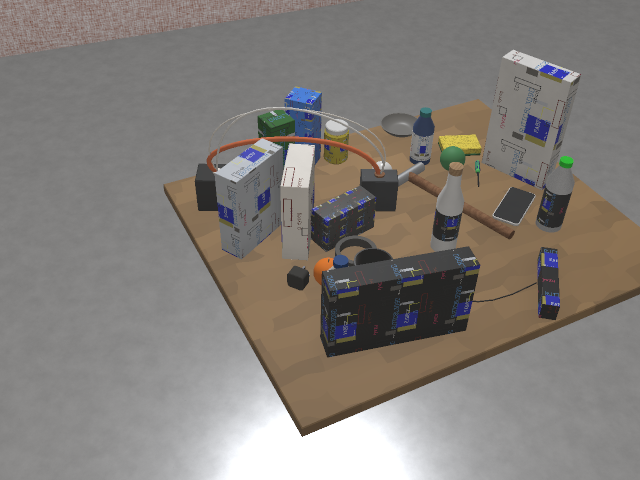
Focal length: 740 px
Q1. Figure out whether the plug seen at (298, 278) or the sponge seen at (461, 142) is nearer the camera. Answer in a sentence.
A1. It looks like the plug is nearer.

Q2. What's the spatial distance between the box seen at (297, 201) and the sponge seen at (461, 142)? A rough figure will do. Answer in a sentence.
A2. My estimate is 2 feet.

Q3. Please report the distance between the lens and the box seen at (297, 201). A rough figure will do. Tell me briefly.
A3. About 5 feet.

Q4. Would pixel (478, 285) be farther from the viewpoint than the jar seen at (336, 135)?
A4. no

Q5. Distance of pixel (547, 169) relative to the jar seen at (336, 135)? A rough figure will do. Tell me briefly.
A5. ~2 feet

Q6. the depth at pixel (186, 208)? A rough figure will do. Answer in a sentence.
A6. Pixel (186, 208) sits about 6 feet away.

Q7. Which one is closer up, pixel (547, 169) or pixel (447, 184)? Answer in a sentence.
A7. Pretty sure it's pixel (447, 184).

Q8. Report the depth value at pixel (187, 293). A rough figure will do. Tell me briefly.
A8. Maybe 9 feet.

